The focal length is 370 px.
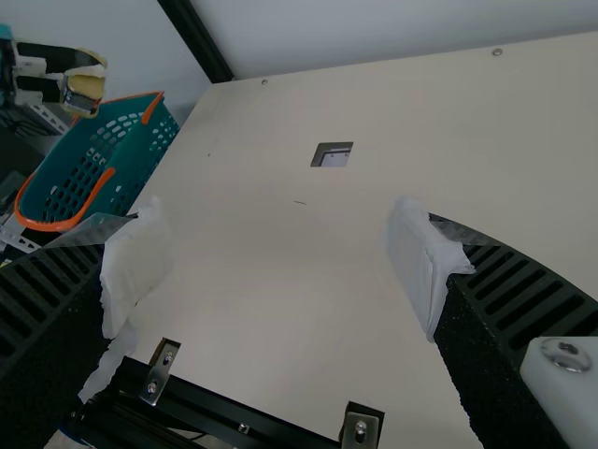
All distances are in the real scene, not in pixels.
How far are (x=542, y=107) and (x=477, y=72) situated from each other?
4.63 inches

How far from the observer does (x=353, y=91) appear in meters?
0.642

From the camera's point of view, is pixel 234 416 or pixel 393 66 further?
pixel 393 66

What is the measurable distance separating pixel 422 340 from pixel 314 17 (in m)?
0.579

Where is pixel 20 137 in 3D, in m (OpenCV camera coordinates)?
(-0.879, -0.274, 1.138)

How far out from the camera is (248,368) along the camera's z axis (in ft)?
1.442

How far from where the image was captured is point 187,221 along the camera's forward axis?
624mm

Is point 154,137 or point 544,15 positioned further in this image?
point 154,137

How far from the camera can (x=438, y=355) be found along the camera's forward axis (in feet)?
1.211

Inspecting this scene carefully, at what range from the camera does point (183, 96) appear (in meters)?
0.966

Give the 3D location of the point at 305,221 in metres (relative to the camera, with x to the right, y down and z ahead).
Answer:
(0.007, -0.004, 0.528)

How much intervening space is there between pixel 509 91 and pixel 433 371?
40.2 cm

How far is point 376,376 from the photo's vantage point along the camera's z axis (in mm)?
382

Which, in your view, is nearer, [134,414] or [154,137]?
[134,414]

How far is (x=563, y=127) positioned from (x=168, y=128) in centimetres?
74.7

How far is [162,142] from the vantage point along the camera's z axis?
822 mm

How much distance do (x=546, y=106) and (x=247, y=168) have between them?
45.0 centimetres

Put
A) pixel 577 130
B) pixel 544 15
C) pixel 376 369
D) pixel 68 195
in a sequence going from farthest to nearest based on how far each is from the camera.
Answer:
pixel 68 195
pixel 544 15
pixel 577 130
pixel 376 369

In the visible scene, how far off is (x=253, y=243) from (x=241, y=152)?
0.680 ft

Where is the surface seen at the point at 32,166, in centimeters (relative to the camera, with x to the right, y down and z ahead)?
(-83.0, -18.0, 112.4)

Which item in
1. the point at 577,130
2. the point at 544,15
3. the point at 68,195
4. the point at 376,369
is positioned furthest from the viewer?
the point at 68,195

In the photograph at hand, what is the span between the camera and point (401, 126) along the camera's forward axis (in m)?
0.555

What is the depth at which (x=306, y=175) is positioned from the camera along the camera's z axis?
0.575m
